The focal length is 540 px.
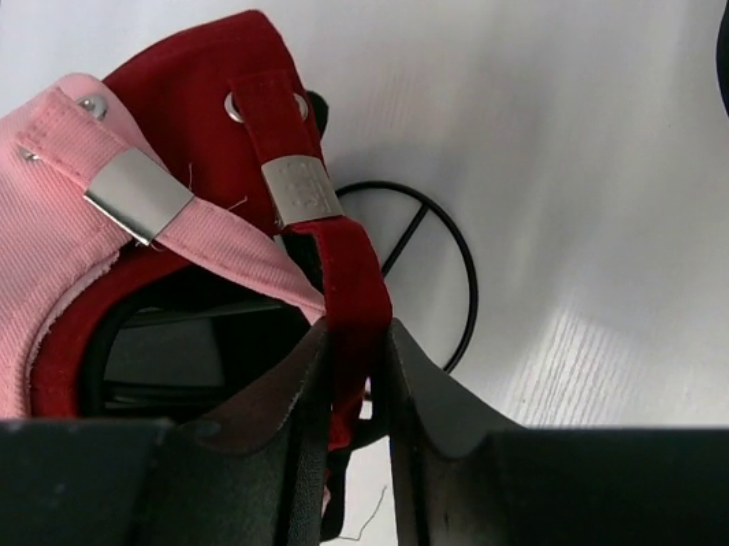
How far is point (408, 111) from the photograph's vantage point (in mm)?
329

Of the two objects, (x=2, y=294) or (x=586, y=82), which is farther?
(x=586, y=82)

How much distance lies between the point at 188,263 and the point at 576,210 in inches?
8.31

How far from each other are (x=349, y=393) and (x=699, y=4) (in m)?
0.253

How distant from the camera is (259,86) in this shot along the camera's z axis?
15.6 cm

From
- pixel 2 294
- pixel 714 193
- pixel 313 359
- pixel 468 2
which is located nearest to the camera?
pixel 313 359

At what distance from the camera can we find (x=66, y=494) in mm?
32

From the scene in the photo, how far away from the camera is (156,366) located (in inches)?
6.93

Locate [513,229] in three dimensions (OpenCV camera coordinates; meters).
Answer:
(0.084, -0.025, 0.300)

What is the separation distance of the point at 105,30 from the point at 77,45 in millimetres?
48

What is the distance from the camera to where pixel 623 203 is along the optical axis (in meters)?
0.270

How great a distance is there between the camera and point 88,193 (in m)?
0.138

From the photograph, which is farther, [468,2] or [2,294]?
[468,2]

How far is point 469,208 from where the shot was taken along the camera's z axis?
31.3 centimetres

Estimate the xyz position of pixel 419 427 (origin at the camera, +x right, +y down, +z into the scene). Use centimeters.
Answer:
(0.8, 2.2, 7.7)

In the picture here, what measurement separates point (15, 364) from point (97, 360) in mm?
20

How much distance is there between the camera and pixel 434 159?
32.2cm
